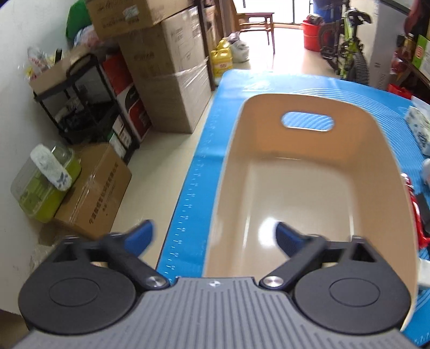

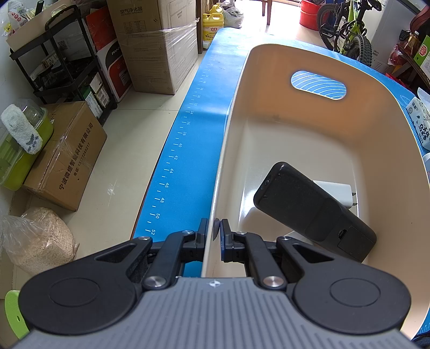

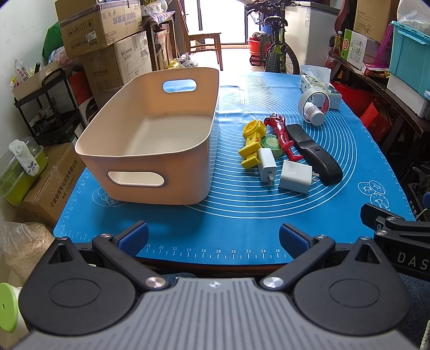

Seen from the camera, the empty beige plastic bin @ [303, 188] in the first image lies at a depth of 11.5 inches.
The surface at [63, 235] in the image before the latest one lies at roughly 21.8 inches from the camera.
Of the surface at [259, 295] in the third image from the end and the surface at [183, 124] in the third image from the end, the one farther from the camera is the surface at [183, 124] in the third image from the end.
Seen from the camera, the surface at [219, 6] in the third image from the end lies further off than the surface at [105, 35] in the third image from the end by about 28.7 inches.
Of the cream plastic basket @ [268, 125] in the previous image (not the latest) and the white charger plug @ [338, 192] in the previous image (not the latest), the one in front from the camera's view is the white charger plug.
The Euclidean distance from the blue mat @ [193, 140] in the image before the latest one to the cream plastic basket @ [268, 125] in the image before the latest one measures 4.2 inches.
